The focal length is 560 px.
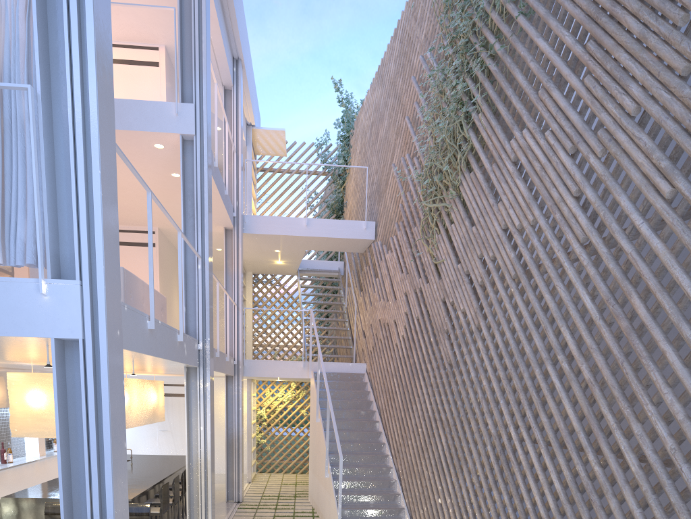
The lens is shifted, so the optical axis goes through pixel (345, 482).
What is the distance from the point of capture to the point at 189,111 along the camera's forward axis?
322 cm

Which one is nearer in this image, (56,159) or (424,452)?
(56,159)

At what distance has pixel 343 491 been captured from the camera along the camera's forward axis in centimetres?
432

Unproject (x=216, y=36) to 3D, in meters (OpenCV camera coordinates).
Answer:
(-0.98, -3.38, 4.21)

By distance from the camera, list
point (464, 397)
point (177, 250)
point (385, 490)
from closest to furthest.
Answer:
point (464, 397) < point (385, 490) < point (177, 250)

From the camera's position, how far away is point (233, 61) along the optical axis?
191 inches

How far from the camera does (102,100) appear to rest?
1.57 metres

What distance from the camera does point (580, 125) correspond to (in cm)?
206

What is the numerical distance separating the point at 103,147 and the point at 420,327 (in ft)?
8.75

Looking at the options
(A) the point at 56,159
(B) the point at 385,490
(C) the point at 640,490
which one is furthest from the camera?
(B) the point at 385,490

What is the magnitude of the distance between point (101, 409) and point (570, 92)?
2202 mm

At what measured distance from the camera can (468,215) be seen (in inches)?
127

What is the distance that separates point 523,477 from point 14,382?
317 centimetres

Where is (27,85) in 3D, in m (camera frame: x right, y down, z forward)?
(-0.85, -1.06, 1.49)

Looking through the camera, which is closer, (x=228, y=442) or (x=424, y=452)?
(x=424, y=452)

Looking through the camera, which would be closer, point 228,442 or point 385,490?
point 385,490

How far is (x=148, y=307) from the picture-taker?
3523 millimetres

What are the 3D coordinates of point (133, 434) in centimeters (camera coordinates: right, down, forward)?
(-273, -62, 717)

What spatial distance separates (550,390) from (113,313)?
5.52 ft

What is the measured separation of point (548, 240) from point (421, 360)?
5.32 ft

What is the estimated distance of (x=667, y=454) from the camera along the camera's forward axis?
1742 mm

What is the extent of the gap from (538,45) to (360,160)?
4132 millimetres

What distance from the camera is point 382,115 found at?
203 inches
